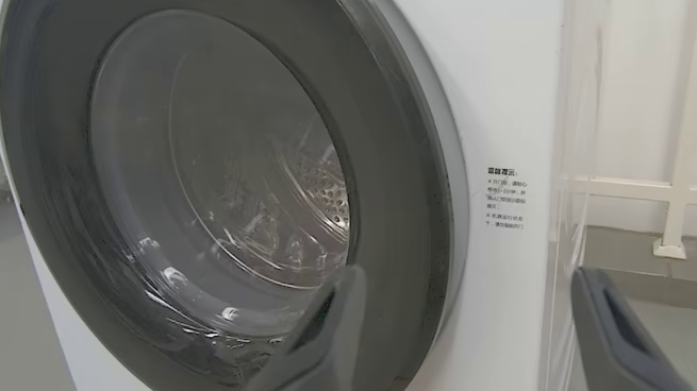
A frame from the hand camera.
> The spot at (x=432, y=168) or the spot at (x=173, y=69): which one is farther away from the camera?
The spot at (x=173, y=69).
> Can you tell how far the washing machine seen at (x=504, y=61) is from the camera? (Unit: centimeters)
35.2 centimetres.
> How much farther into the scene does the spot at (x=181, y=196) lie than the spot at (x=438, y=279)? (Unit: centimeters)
25.4 centimetres.
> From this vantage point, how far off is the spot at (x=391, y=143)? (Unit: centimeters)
35.5 centimetres.
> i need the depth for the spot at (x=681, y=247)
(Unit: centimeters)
116.0 centimetres.
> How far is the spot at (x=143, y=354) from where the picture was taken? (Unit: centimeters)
58.7 centimetres.
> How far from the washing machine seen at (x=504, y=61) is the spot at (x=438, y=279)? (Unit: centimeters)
16.0 centimetres.
